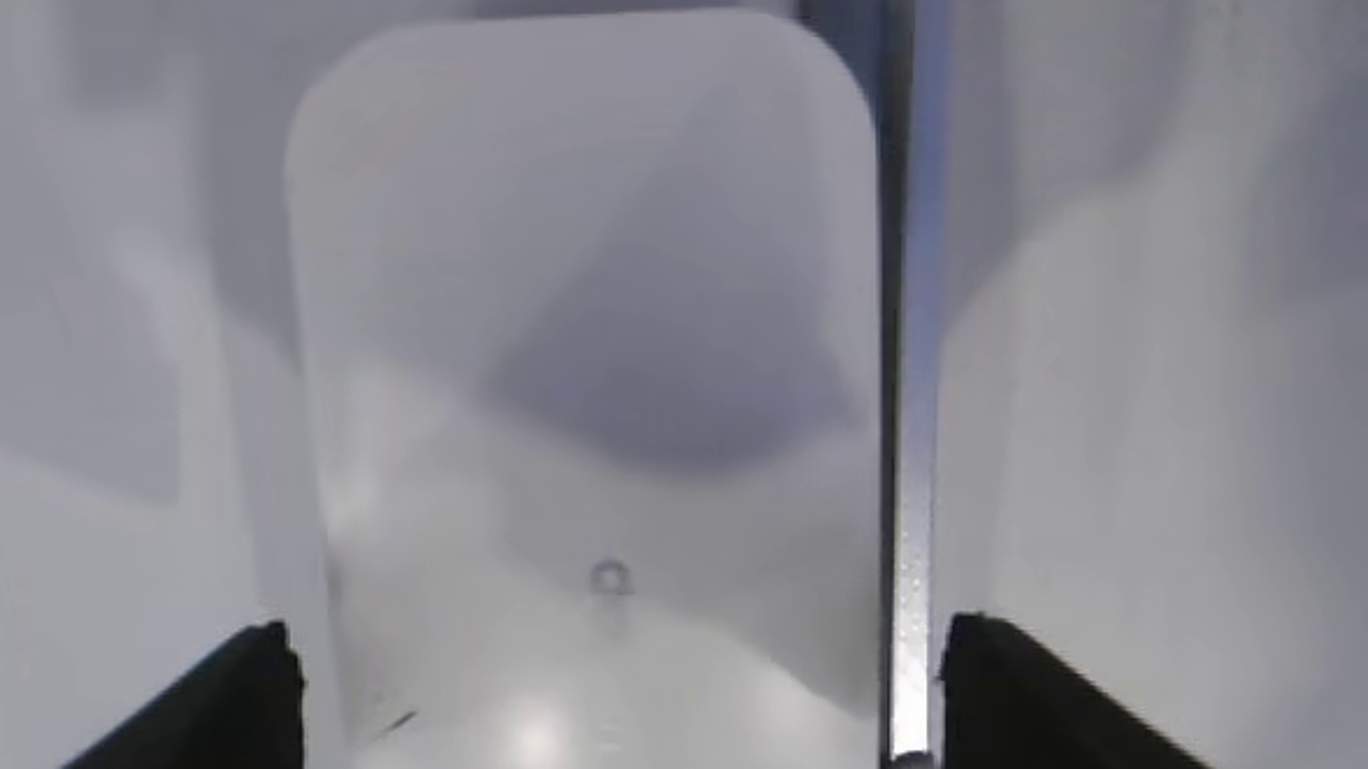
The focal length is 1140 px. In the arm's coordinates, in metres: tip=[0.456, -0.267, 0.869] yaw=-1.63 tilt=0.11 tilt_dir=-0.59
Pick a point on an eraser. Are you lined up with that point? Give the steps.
Eraser: at (591, 472)
Where the gripper would land: (612, 645)
Offset right in the image ≈ -0.002 m
Offset up in the image ≈ 0.020 m
Image right, in the arm's axes = (cos(yaw), sin(yaw)) = (cos(-1.63), sin(-1.63)) = (-0.059, -0.998)
Image up, in the arm's axes = (-sin(yaw), cos(yaw)) = (0.998, -0.059)
Move = offset right * image right + offset up * image up = -0.002 * (-0.059, -0.998) + 0.020 * (0.998, -0.059) = (0.020, 0.001) m
Goal = tip + move = (0.456, -0.267) + (0.020, 0.001) = (0.476, -0.266) m
Distance to move = sqrt(0.020^2 + 0.001^2) = 0.02002 m
Lined up (within 0.02 m)? 0.02002 >= 0.02, so no
